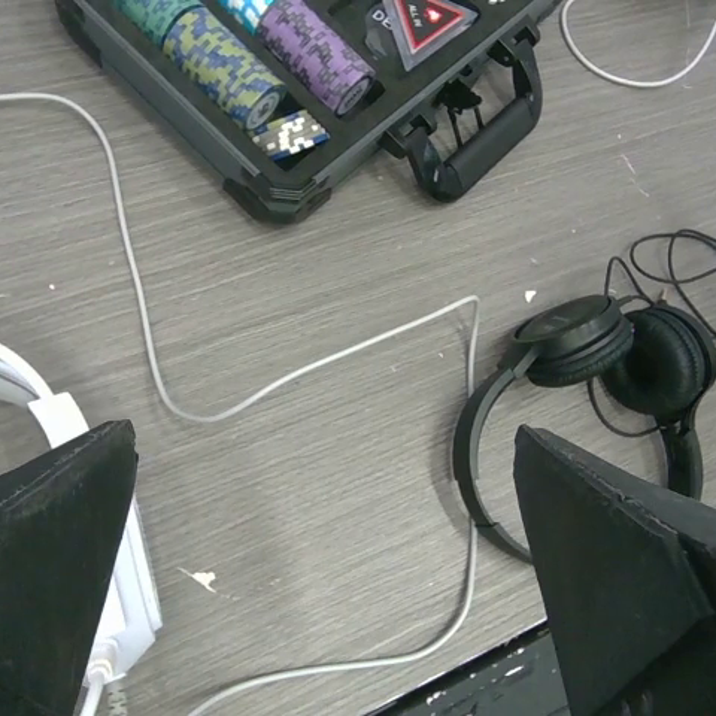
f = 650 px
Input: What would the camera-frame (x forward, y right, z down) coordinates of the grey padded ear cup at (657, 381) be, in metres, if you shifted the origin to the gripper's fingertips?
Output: (0.244, 0.200, -0.006)
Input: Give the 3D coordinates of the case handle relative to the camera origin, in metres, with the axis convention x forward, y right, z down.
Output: (0.426, 0.075, -0.121)
